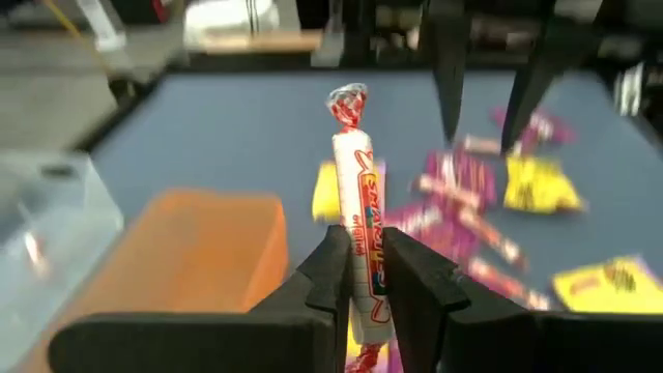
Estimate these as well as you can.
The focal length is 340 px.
If you stretched a string from the yellow packet @ column 540, row 193 straight to the candy stick @ column 505, row 247, how long would it be? [cm] Round it.
=> 8
Find the true width of the yellow packet @ column 540, row 193. [cm] Round it.
=> 6
At what distance from the camera does the yellow packet @ column 540, row 193 appear? [cm] Round it.
=> 33
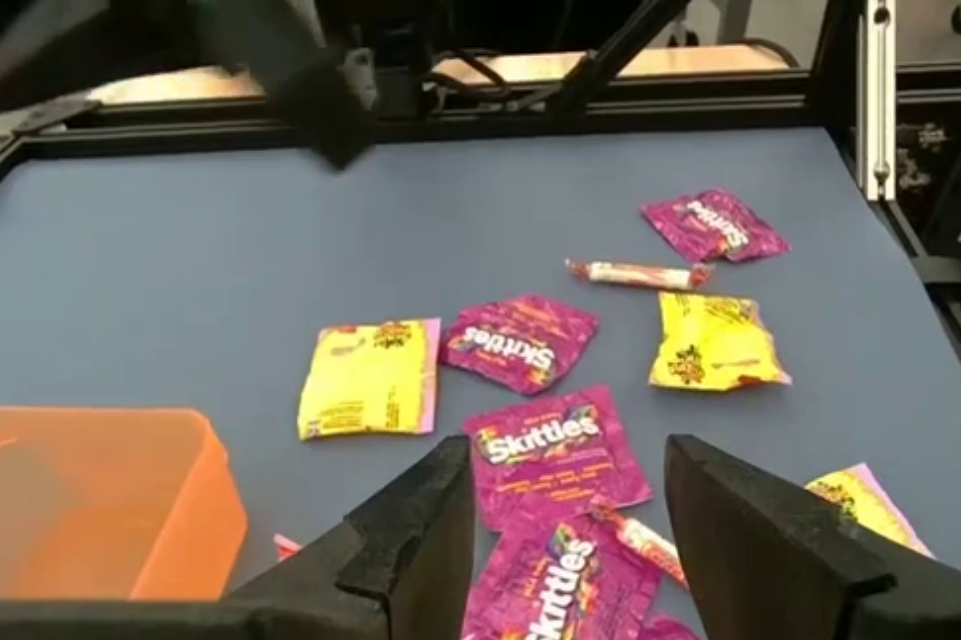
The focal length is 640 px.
At what distance from the camera does the yellow packet @ column 369, row 393 appear? [cm] Round it.
=> 36
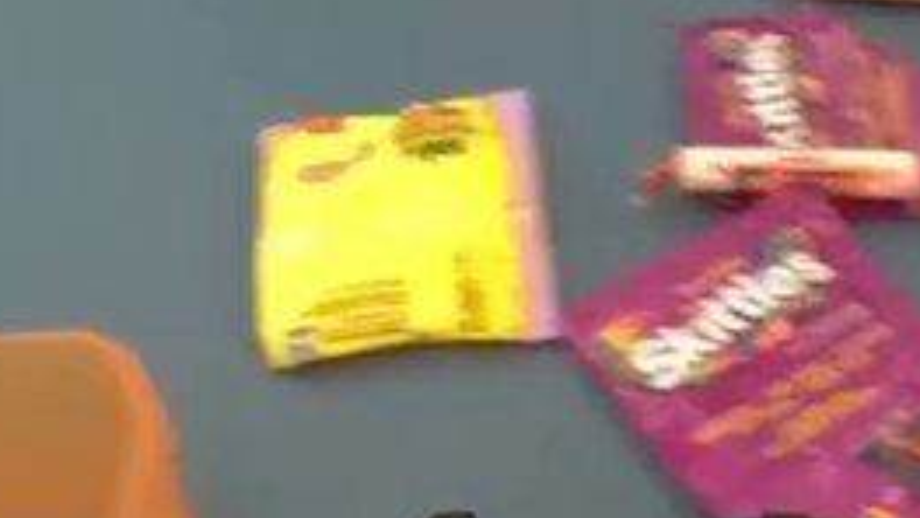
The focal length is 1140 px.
At what distance from the camera does the yellow packet @ column 404, row 204 appear? [cm] Round it.
=> 30
